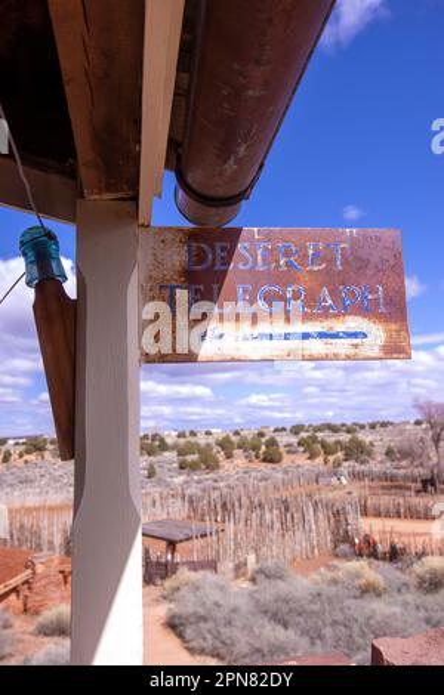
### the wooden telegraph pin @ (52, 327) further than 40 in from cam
yes

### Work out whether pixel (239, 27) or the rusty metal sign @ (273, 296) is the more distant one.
the rusty metal sign @ (273, 296)

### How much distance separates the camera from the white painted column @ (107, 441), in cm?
Estimated at 141.7 cm.

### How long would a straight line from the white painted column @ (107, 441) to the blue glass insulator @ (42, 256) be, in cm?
approx 38.6 cm

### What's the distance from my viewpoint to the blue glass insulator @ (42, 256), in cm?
149.7 cm or so.

